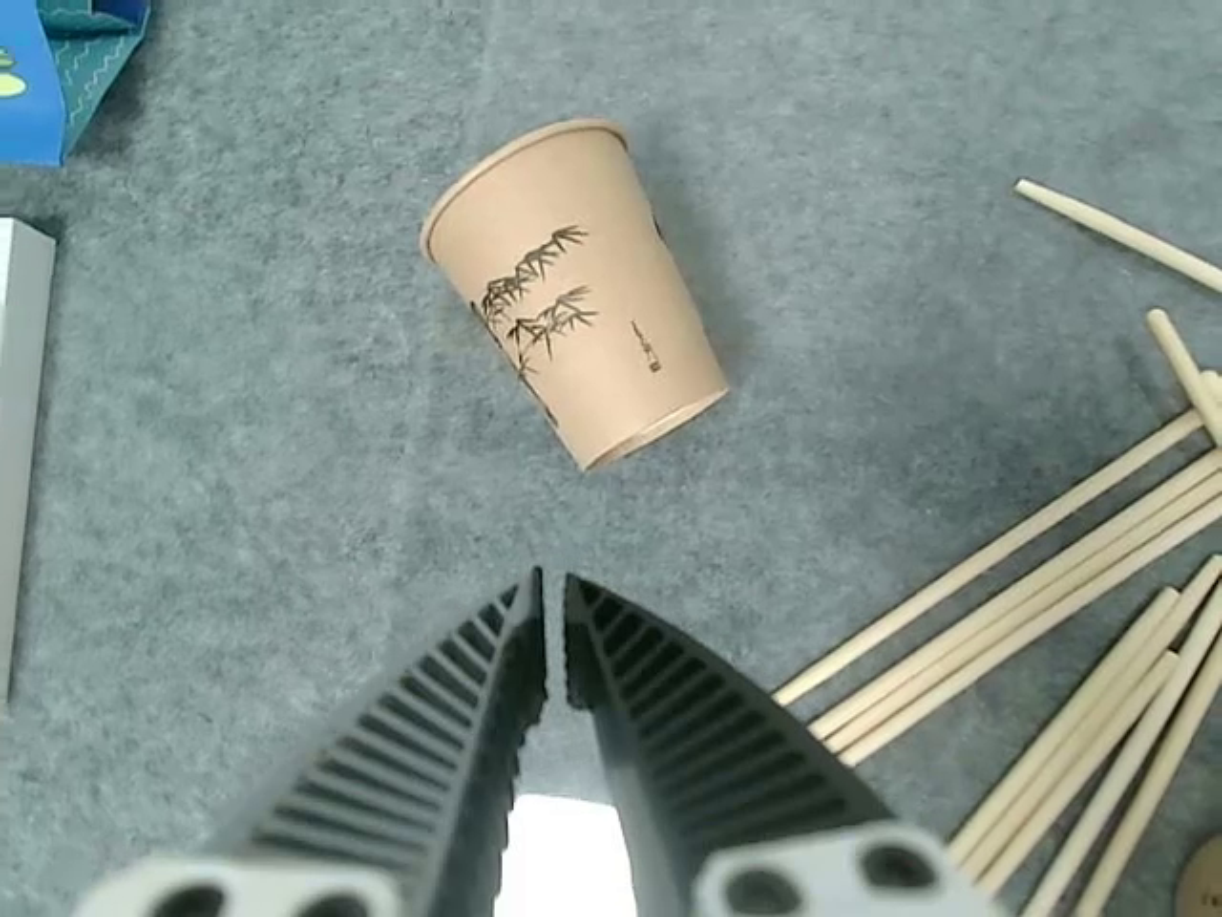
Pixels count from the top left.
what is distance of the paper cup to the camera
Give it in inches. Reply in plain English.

Maybe 9.6 inches.

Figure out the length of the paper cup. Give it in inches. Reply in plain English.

Looks like 4.2 inches.

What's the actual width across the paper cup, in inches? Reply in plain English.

2.3 inches

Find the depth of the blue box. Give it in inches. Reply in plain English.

The blue box sits about 12.3 inches away.

